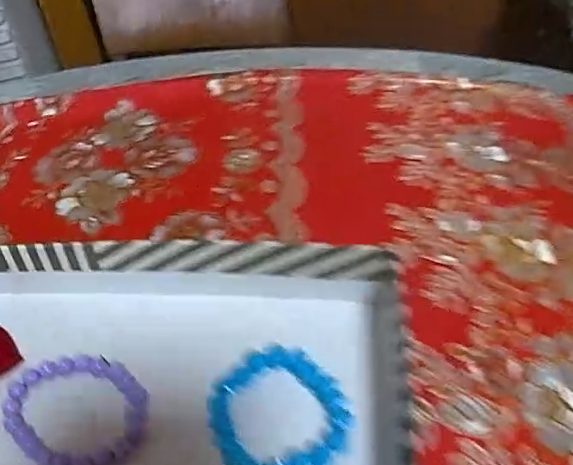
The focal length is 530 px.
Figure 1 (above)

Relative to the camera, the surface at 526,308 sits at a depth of 26.5 cm.
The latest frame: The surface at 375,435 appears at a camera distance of 20.8 cm.
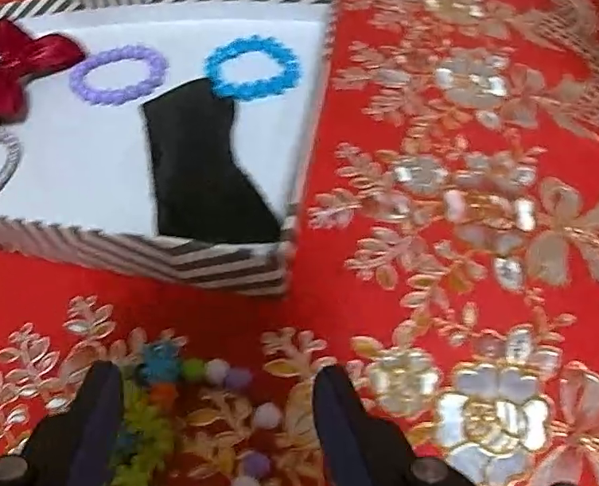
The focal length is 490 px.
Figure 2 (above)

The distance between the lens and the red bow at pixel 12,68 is 28.8 cm.
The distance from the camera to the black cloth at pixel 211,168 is 19.9 cm.
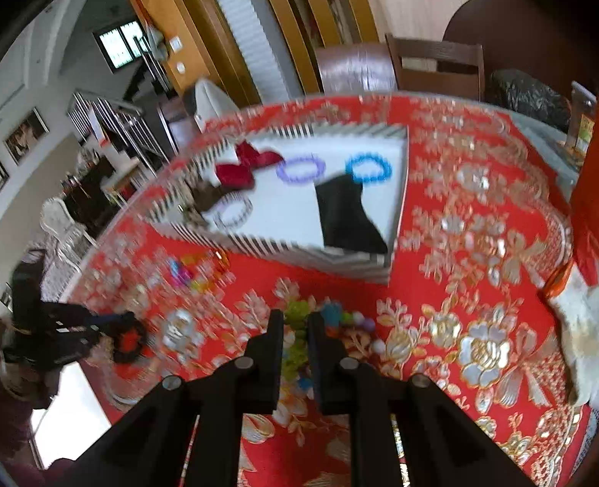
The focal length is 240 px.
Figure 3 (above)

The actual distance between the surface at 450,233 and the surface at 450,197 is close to 5.5 cm.
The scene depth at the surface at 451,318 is 14.5 cm.
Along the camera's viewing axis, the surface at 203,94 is 87.5 cm out.
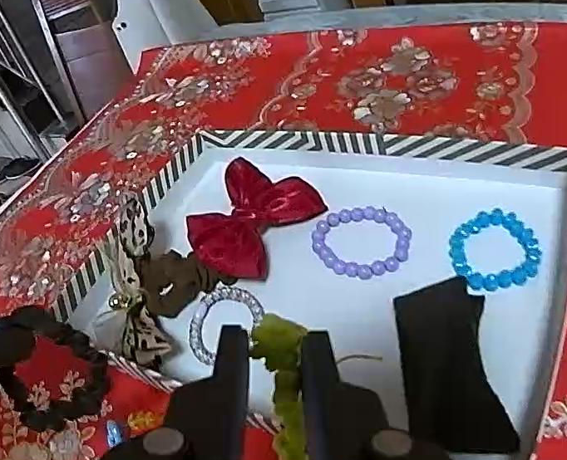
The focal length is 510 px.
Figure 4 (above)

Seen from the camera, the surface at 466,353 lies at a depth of 22.6 cm.
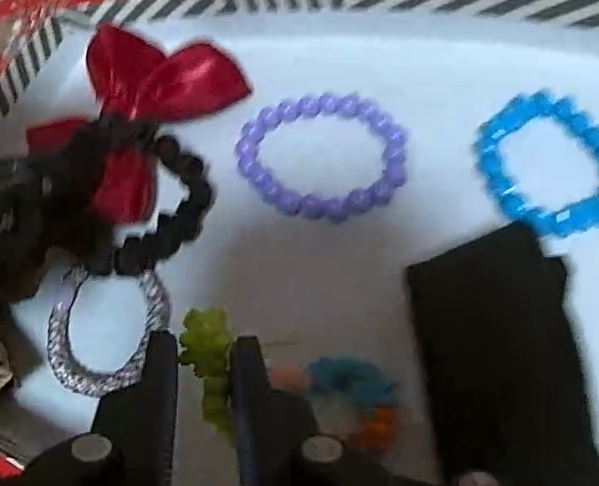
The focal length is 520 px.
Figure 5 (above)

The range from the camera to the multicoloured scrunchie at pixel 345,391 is 15.4 cm.
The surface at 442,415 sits 13.6 cm from the camera.
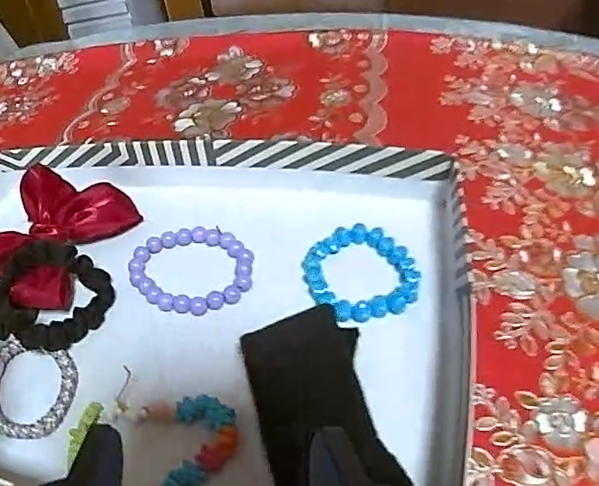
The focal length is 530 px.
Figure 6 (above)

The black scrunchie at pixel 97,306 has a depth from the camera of 26.7 cm.
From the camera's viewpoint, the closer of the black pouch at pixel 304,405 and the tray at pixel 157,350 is the black pouch.
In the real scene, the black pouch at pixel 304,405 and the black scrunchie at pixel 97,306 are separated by 13.9 cm, point to point.
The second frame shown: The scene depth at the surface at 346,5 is 34.9 cm.
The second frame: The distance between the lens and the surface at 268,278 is 18.9 cm.
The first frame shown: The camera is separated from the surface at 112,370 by 23.0 cm.
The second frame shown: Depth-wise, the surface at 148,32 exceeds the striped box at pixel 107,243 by 14.9 cm.
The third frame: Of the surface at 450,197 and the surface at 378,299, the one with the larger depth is the surface at 450,197.
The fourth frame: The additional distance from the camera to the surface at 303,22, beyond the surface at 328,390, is 60.9 cm.
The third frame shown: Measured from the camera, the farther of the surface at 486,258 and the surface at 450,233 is the surface at 450,233.
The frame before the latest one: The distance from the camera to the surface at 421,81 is 21.4 cm.
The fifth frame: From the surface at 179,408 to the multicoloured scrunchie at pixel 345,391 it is 5.7 cm.
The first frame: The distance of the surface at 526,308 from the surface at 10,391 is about 27.2 cm.
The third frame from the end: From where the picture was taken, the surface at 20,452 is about 30.8 cm away.
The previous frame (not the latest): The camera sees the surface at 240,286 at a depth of 18.5 cm.
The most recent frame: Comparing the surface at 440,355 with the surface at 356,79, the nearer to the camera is the surface at 440,355.
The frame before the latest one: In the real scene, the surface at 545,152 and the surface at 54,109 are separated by 26.5 cm, point to point.
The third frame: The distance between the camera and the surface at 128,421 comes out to 3.9 cm.
